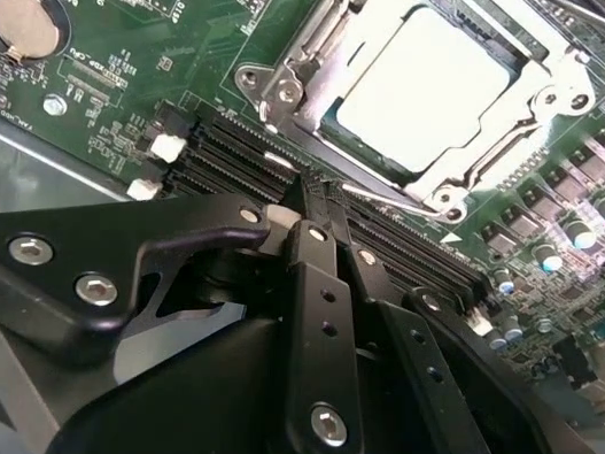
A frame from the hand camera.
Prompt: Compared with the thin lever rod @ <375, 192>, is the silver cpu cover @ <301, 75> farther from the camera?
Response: no

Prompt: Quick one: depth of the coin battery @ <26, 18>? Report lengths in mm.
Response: 133 mm

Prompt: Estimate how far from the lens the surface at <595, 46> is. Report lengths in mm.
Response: 143 mm

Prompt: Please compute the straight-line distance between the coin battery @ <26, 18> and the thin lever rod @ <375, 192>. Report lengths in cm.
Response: 12.9 cm

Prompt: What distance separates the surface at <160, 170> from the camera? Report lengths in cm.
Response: 15.1 cm

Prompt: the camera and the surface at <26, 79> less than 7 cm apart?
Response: no

